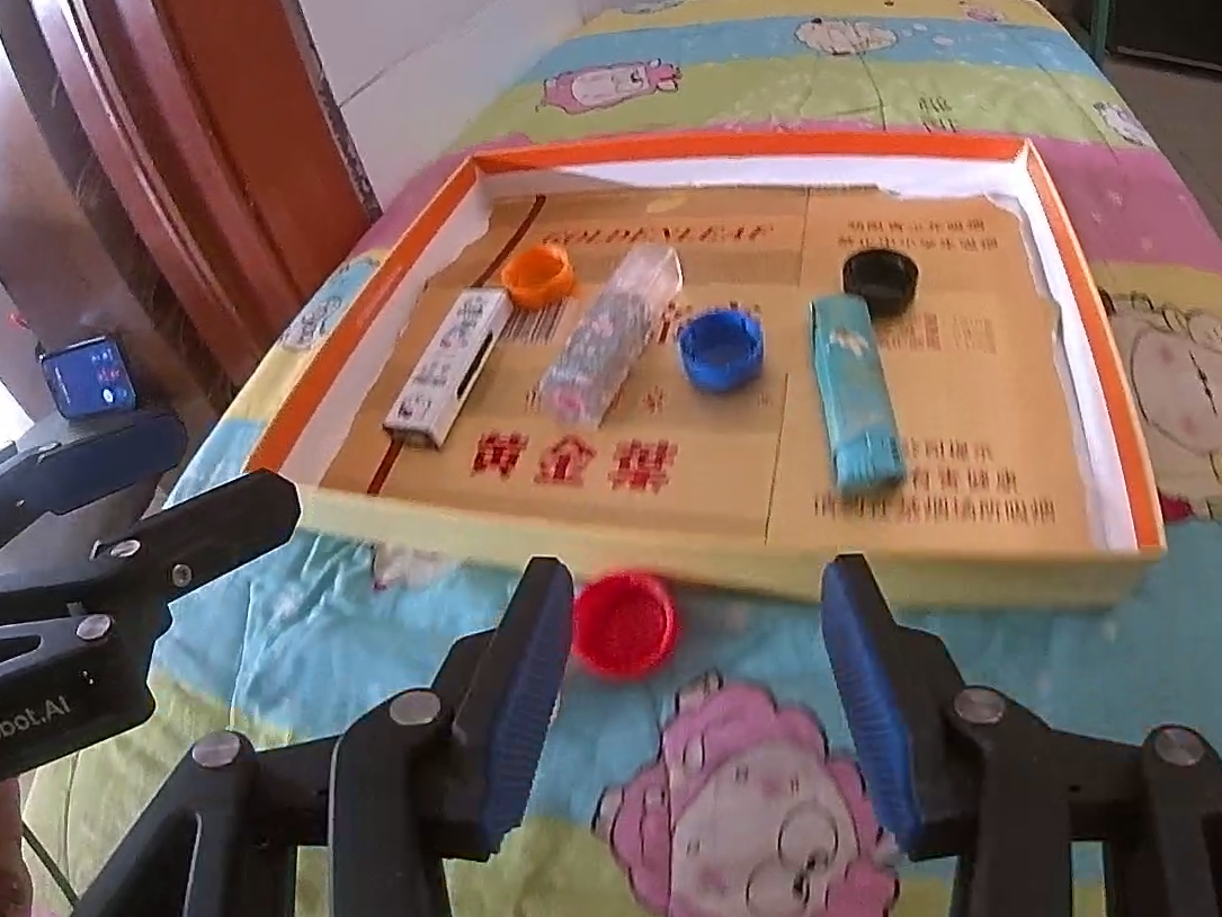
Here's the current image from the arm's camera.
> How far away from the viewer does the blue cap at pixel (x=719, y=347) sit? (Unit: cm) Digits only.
25.7
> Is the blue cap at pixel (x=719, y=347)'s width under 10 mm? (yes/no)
no
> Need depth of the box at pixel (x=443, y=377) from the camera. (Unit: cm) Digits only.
25.9
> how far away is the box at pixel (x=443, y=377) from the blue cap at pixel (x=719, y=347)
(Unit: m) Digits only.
0.109
